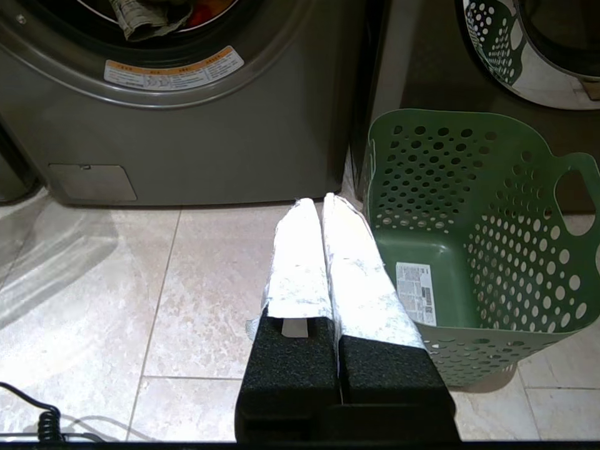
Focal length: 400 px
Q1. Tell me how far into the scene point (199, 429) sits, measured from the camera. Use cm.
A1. It's roughly 64.5cm from the lens.

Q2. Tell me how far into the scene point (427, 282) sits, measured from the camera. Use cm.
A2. It's roughly 82.6cm from the lens.

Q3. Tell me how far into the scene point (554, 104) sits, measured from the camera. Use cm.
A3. It's roughly 67.6cm from the lens.

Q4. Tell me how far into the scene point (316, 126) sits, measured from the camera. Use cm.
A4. It's roughly 76.6cm from the lens.

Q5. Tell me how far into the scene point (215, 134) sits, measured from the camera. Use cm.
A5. It's roughly 75.9cm from the lens.

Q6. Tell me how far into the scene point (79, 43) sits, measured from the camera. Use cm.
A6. It's roughly 64.9cm from the lens.

